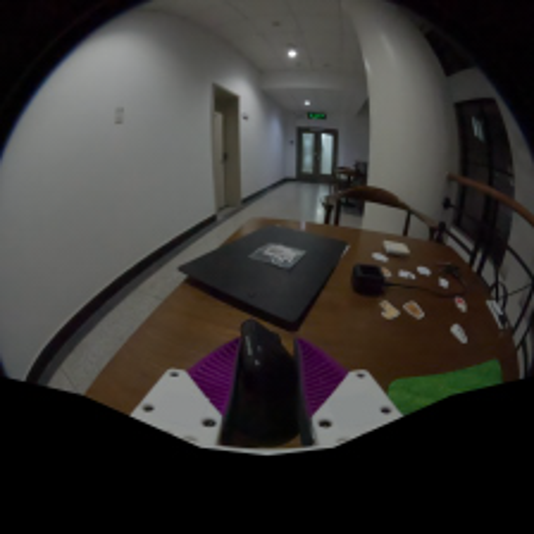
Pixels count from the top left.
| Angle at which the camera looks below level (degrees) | 30 degrees |
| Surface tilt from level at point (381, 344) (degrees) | 0 degrees |
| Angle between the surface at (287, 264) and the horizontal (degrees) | 3 degrees |
